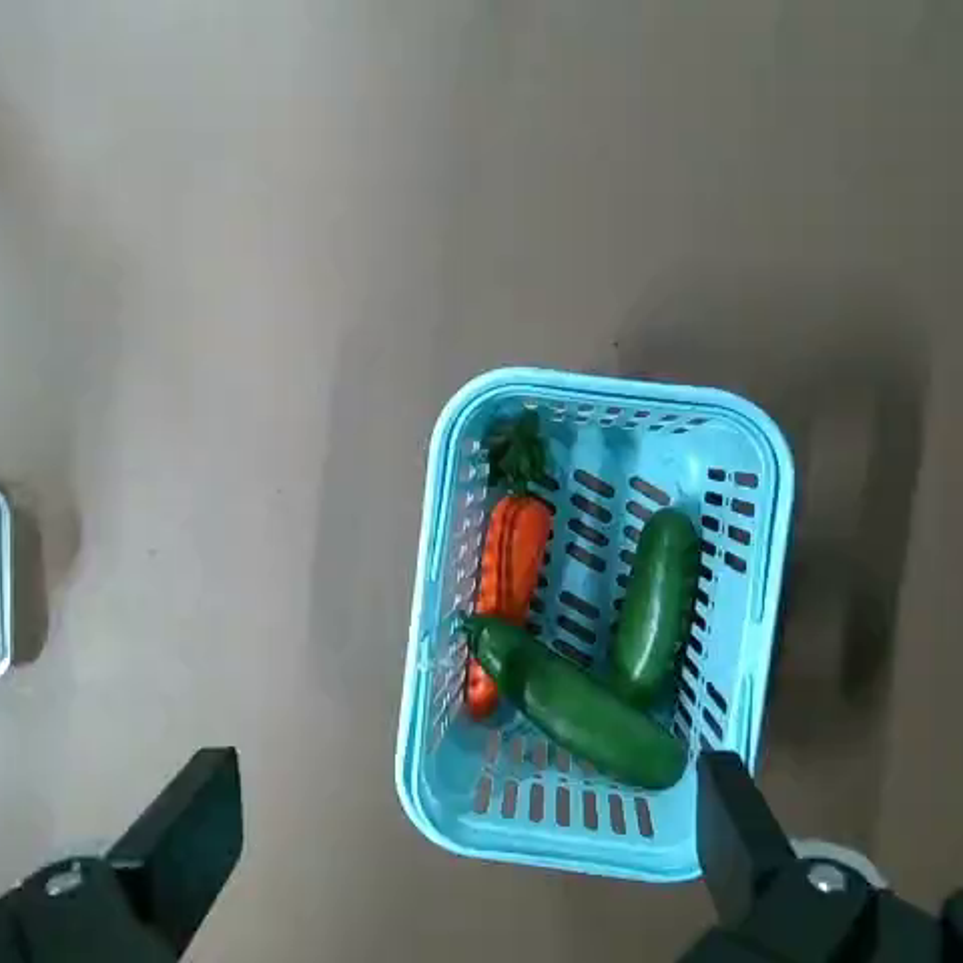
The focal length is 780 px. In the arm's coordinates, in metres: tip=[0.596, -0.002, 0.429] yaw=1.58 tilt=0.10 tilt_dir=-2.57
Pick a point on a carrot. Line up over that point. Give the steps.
Carrot: at (510, 560)
Where the gripper would land: (536, 546)
Error right in the image ≈ -0.018 m
Error up in the image ≈ -0.009 m
Image right, in the arm's axes = (cos(yaw), sin(yaw)) = (cos(1.58), sin(1.58)) = (-0.009, 1.000)
Image up, in the arm's axes = (-sin(yaw), cos(yaw)) = (-1.000, -0.009)
Move = error right · image right + error up · image up = -0.018 · (-0.009, 1.000) + (-0.009) · (-1.000, -0.009) = (0.009, -0.018) m
Goal = tip + move = (0.596, -0.002) + (0.009, -0.018) = (0.605, -0.020) m
Distance to move = √(0.009² + (-0.018)²) = 0.02012 m
Already lined up (within 0.02 m)? 0.02012 ≥ 0.02, so no
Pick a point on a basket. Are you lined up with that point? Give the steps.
Basket: at (604, 392)
Where the gripper would land: (536, 546)
Error right in the image ≈ 0.041 m
Error up in the image ≈ 0.097 m
Image right, in the arm's axes = (cos(yaw), sin(yaw)) = (cos(1.58), sin(1.58)) = (-0.009, 1.000)
Image up, in the arm's axes = (-sin(yaw), cos(yaw)) = (-1.000, -0.009)
Move = error right · image right + error up · image up = 0.041 · (-0.009, 1.000) + 0.097 · (-1.000, -0.009) = (-0.097, 0.040) m
Goal = tip + move = (0.596, -0.002) + (-0.097, 0.040) = (0.499, 0.038) m
Distance to move = √((-0.097)² + 0.040²) = 0.105 m
Lined up (within 0.02 m)? 0.105 ≥ 0.02, so no
